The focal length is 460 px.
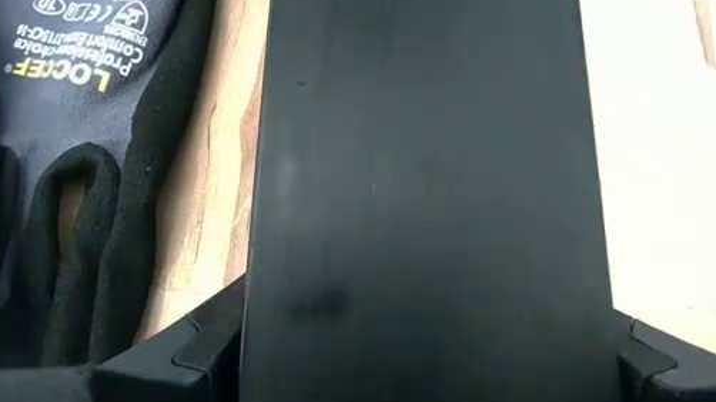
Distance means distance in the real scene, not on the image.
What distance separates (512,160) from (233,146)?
81 mm

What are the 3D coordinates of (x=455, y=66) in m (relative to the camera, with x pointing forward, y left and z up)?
(0.078, -0.017, 0.023)

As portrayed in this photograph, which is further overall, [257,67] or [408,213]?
[257,67]

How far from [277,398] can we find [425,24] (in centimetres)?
6.5

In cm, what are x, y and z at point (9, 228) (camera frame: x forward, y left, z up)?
(11.3, 8.6, -0.7)

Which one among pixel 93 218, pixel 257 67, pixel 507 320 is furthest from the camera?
pixel 257 67

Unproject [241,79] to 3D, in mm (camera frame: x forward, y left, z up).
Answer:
(135, 34, 35)

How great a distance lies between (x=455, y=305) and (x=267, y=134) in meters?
0.039

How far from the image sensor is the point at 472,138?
0.245 ft

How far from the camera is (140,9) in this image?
0.420 feet

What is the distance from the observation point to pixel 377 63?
0.078 metres

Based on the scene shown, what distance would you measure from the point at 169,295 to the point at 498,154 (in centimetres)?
8.9

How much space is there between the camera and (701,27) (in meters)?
0.131

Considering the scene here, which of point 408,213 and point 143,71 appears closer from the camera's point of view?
point 408,213

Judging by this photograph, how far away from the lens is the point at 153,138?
119 millimetres

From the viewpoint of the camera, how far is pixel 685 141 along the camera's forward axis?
122 mm

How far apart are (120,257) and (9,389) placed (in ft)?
0.271

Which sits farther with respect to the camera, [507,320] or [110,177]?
[110,177]

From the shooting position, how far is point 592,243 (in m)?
0.071

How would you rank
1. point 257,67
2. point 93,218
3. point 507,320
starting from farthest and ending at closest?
point 257,67 → point 93,218 → point 507,320

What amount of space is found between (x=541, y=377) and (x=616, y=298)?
0.195ft

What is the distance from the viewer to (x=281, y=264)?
69mm

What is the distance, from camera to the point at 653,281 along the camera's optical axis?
4.41 inches
